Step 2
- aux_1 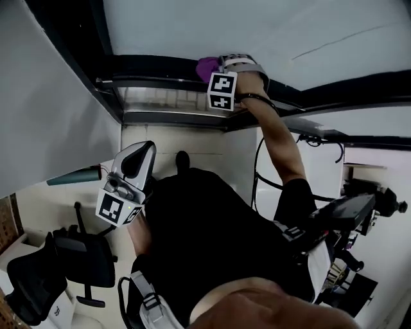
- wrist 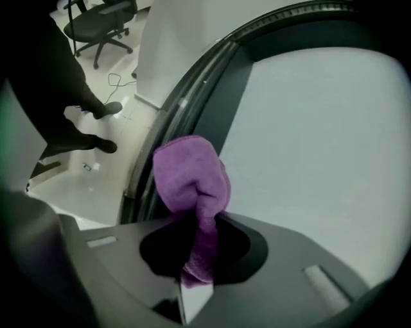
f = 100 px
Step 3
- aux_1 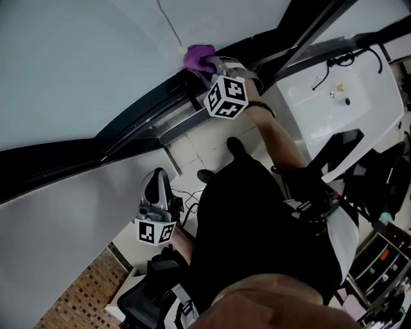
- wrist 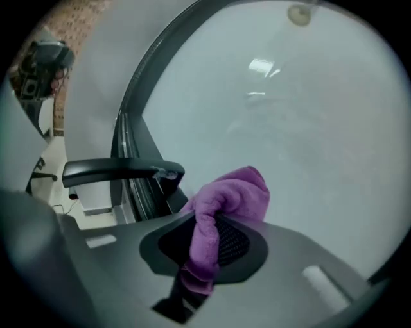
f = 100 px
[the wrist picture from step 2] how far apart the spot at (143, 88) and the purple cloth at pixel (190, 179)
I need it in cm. The Euclidean distance from the spot at (143, 88) to the purple cloth at pixel (190, 179) measures 85.8cm.
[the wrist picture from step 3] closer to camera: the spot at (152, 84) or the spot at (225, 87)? Of the spot at (152, 84) and the spot at (225, 87), the one in front from the camera's view is the spot at (225, 87).
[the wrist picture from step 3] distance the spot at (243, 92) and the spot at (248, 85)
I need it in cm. Taking depth into account, the spot at (243, 92) and the spot at (248, 85) are 1.5cm apart.
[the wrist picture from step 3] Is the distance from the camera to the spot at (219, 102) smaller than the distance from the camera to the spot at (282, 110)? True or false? False
